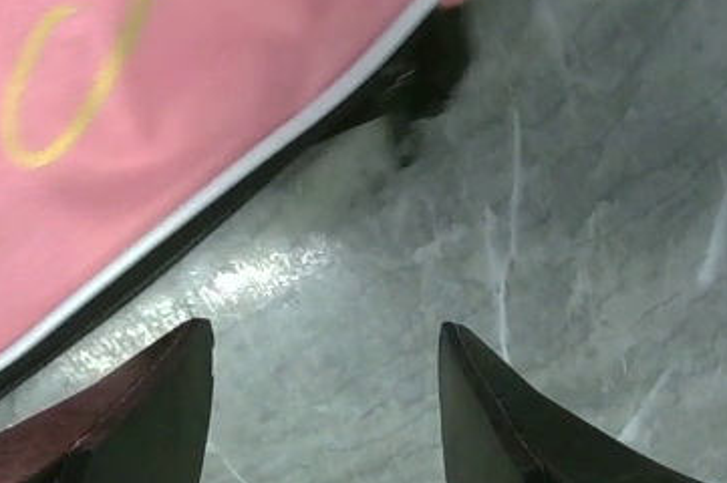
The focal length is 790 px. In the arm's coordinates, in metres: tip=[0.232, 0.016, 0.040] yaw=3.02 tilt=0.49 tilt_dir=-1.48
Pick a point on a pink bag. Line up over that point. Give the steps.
Pink bag: pixel (19, 7)
Spot straight below the gripper: (343, 270)
Gap right in the picture ~ -0.066 m
Gap up in the picture ~ 0.057 m
Picture right, in the arm's axes = (cos(yaw), sin(yaw)) = (cos(3.02), sin(3.02)) = (-0.993, 0.121)
Picture up, in the arm's axes = (-sin(yaw), cos(yaw)) = (-0.121, -0.993)
Move = gap right * picture right + gap up * picture up = -0.066 * (-0.993, 0.121) + 0.057 * (-0.121, -0.993) = (0.059, -0.065) m
Target = tip + move = (0.232, 0.016) + (0.059, -0.065) = (0.291, -0.049) m
Length of the move = sqrt(0.059**2 + (-0.065)**2) = 0.088 m
Lined up before the move (within 0.02 m)? 0.088 >= 0.02, so no
